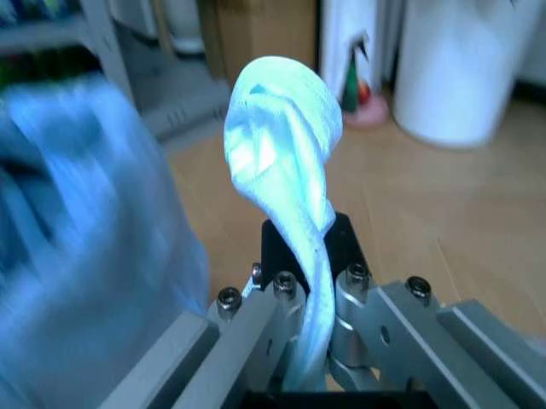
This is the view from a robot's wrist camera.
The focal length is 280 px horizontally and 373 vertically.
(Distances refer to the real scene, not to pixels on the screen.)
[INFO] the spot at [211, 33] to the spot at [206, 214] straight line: 85 cm
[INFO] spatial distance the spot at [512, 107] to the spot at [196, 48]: 156 cm
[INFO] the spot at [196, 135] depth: 112 cm
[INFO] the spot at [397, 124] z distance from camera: 105 cm
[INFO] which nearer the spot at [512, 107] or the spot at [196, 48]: the spot at [512, 107]
